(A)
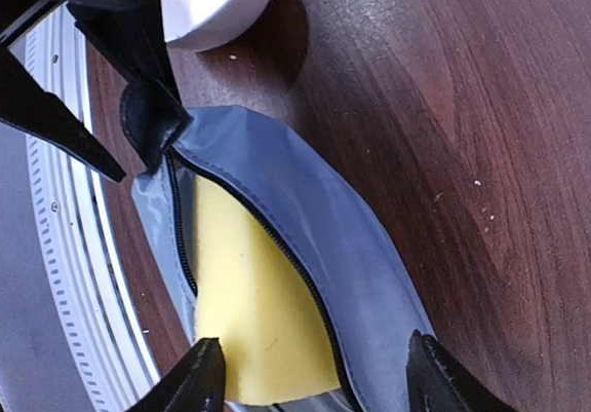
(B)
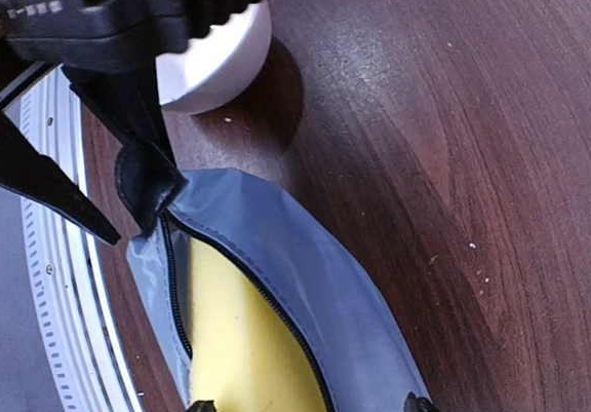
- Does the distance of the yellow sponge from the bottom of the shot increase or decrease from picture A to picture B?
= decrease
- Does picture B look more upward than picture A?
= yes
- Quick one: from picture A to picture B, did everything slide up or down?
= down
